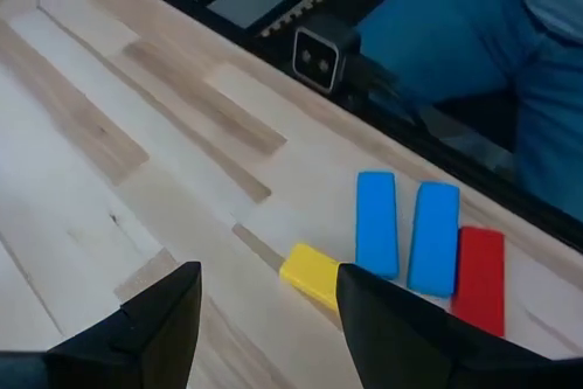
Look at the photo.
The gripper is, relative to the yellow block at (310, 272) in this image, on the left.
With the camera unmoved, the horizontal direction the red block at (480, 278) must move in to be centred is left.
